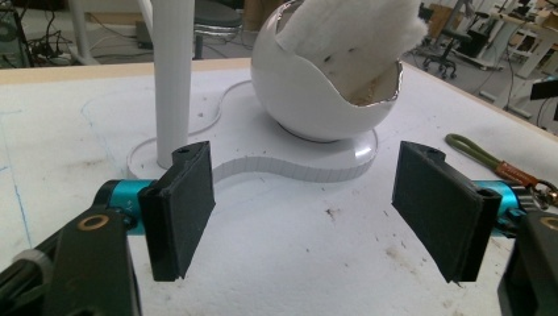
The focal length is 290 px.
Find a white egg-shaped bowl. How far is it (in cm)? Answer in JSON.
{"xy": [323, 86], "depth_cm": 20.7}
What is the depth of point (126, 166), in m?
0.195
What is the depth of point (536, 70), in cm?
244.1
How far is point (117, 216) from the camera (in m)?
0.069
